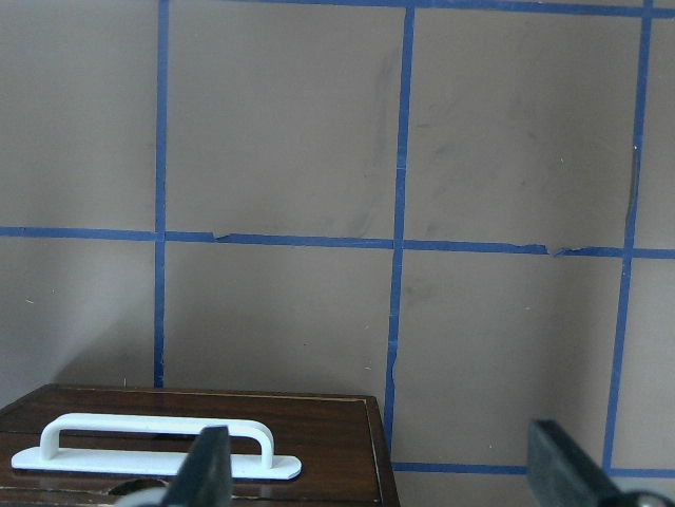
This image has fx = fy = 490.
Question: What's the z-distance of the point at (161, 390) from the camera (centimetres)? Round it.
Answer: 51 centimetres.

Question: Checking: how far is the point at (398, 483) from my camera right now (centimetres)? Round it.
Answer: 53 centimetres.

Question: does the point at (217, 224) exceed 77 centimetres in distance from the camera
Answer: No.

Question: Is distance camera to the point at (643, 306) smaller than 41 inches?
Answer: Yes.

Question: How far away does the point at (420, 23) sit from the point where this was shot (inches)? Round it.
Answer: 19 inches.

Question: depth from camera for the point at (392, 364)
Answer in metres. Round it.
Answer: 0.51 metres.

